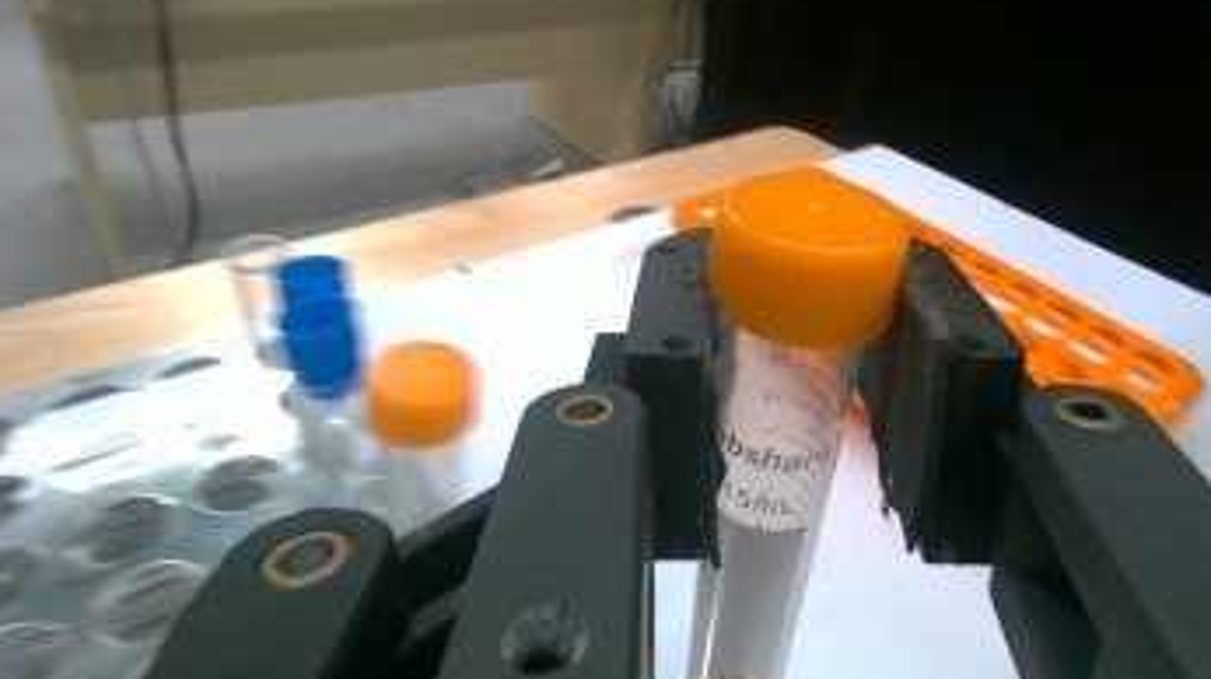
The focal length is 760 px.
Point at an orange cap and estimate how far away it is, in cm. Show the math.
Position in the image: (810, 260)
Endpoints: (713, 235), (900, 282)
Apparent span = √((900 − 713)² + (282 − 235)²) = 193 px
True span ≈ 2.2 cm
Depth = focal length × true span ÷ apparent span = 760 × 2.2 ÷ 193 = 8.7 cm
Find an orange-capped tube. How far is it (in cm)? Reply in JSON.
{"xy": [425, 393], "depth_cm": 13.9}
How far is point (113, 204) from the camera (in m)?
1.34
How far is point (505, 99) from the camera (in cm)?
240.8
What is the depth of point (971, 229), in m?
0.54
